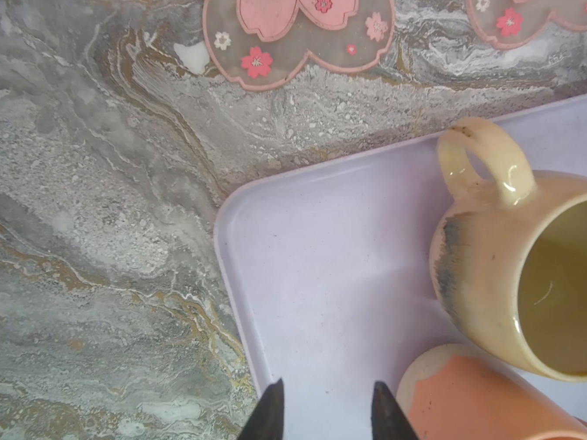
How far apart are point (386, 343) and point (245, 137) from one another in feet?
0.551

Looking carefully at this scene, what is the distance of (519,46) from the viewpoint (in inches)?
7.55

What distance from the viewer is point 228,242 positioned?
198 millimetres

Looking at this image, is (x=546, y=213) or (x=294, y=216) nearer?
(x=546, y=213)

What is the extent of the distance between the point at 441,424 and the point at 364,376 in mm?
69

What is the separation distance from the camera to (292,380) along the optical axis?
0.689 ft

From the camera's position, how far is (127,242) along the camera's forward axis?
0.204 m

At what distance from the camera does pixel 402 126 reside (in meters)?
0.198

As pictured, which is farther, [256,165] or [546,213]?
[256,165]

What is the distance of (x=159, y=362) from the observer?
211 millimetres

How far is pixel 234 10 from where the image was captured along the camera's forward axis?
0.189 meters

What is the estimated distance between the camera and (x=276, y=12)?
0.189m

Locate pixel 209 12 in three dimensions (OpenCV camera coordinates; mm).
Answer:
(-49, -118, 190)

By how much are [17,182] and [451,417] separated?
0.922 feet

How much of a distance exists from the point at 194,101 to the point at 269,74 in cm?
5.0

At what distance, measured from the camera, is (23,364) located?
0.691 ft

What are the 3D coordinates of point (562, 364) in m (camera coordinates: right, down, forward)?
(0.130, 0.065, 0.125)

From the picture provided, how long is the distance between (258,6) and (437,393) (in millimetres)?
244

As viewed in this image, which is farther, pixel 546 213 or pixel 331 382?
pixel 331 382

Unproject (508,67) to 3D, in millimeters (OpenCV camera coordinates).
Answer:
(153, -101, 194)

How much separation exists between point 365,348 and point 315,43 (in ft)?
0.652
